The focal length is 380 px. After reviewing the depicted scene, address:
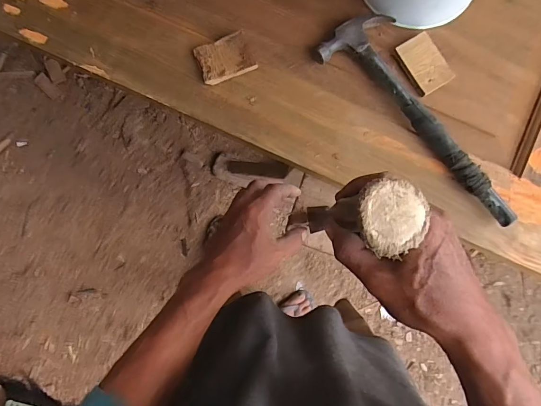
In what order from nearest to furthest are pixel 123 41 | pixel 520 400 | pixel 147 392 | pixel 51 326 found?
1. pixel 520 400
2. pixel 147 392
3. pixel 123 41
4. pixel 51 326

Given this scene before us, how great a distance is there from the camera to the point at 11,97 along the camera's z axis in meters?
1.30

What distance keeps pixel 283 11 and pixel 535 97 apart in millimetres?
374

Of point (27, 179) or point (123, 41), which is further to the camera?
point (27, 179)

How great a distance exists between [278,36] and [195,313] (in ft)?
1.30

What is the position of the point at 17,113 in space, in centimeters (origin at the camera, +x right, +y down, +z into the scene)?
(-89.7, -31.9, 129.9)

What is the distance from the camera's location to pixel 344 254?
0.31 meters

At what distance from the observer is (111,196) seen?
127.9 cm

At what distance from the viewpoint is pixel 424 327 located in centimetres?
28.6

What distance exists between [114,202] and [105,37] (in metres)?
0.84

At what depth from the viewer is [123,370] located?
0.34 meters

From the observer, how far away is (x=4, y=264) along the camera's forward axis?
4.059ft

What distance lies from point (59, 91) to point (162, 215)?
57.7 cm

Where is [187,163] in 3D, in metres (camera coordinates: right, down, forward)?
(-0.287, -0.135, 1.296)

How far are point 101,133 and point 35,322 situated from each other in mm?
665

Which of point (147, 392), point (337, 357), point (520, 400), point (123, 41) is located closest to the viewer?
point (520, 400)

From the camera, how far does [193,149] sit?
4.260 feet

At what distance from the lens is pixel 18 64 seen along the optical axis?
1279 mm

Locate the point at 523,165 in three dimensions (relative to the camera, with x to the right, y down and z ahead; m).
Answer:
(0.340, -0.050, 0.532)

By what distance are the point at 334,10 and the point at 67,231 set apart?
1120 millimetres

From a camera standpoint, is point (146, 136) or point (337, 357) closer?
point (337, 357)

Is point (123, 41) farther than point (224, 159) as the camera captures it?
No

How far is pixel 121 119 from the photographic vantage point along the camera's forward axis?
1.28 meters
